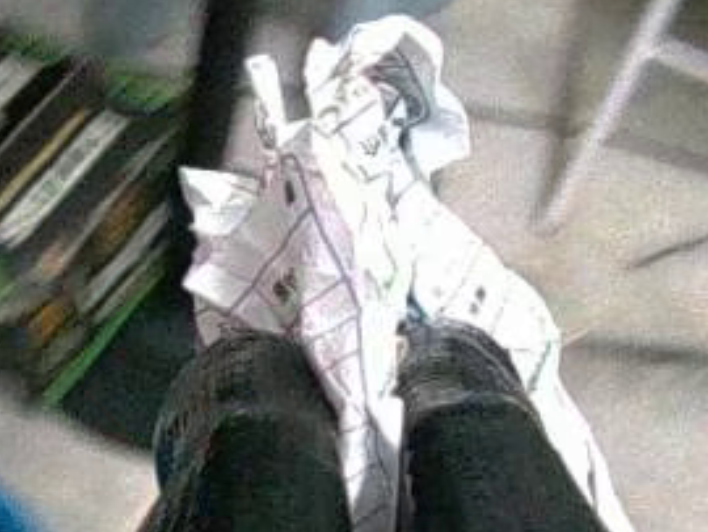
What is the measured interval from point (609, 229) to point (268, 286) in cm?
97.2

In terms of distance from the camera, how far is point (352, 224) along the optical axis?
8.1cm

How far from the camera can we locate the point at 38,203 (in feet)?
2.38

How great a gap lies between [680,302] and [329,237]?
95.9 cm

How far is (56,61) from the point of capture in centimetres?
80.3

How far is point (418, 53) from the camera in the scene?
10.8 centimetres

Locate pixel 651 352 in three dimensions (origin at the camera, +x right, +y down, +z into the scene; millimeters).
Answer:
(259, 77, 954)

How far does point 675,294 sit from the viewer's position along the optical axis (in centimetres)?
99.6

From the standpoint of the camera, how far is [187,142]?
720mm

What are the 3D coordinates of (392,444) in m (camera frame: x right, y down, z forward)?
(0.002, 0.012, 0.070)

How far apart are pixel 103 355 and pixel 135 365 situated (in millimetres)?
26

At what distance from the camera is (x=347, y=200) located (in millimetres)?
84

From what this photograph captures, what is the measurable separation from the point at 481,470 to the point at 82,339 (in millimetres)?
751

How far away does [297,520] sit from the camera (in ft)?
0.20

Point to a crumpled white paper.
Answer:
(336, 203)
